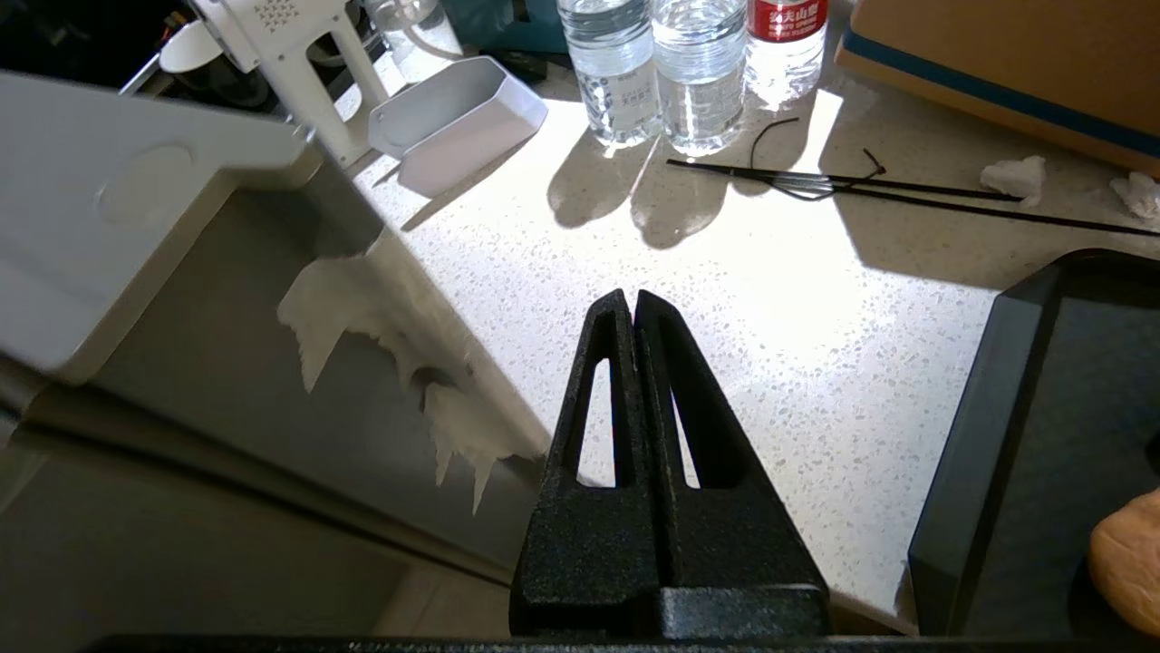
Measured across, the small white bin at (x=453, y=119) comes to 13.4cm.
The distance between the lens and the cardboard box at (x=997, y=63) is 39.0cm.
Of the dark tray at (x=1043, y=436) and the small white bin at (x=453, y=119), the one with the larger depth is the small white bin.
